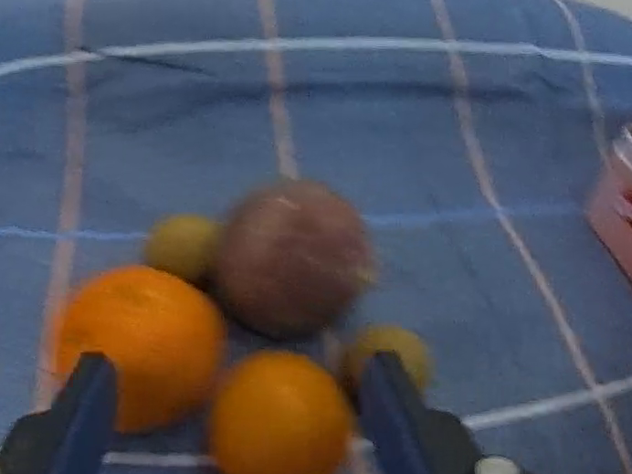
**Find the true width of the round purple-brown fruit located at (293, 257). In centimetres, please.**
5 centimetres

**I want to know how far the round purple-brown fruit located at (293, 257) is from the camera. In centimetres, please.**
16 centimetres

